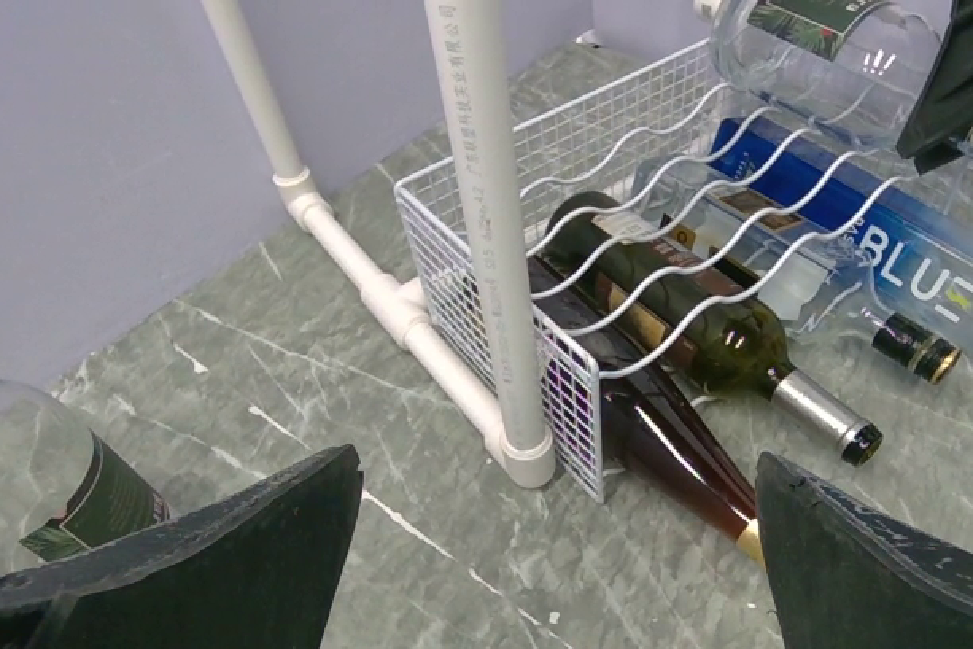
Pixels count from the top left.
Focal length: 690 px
As viewed by the camera, the gripper fingers sit, relative to the dark green bottle located at (727,350), on the left.
Which way the white pipe located at (484,102) moves to reach the dark green bottle located at (727,350), left or right in the image: right.
Distance to the camera of the dark green bottle located at (727,350), compared with the white pipe located at (484,102): farther.
